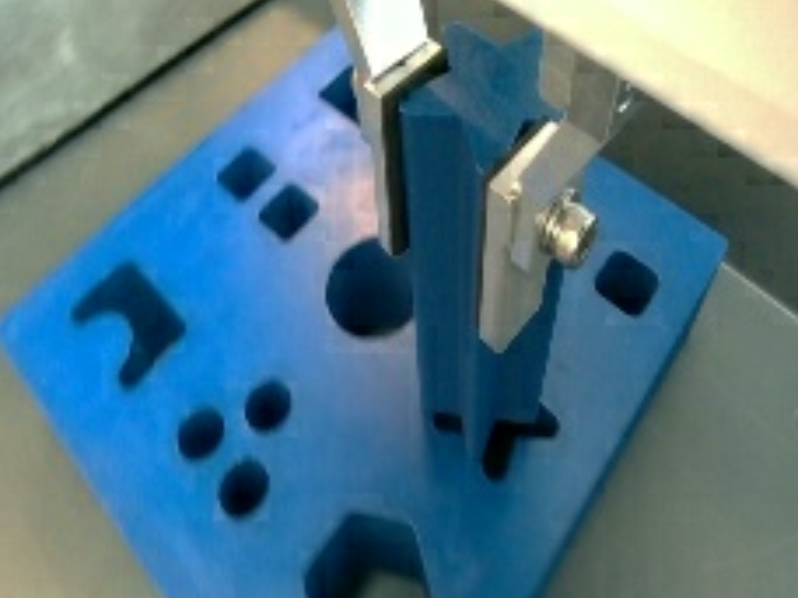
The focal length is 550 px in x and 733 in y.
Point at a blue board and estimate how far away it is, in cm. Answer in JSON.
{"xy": [260, 456], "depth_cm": 20.0}
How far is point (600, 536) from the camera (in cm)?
23.1
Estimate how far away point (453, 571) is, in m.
0.18
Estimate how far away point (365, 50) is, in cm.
12.3
